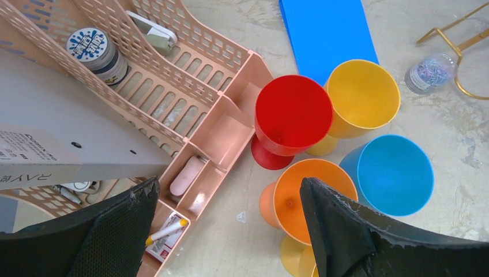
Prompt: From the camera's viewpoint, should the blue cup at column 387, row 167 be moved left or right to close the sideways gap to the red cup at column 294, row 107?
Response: left

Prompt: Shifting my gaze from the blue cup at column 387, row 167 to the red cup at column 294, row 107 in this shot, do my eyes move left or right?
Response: left

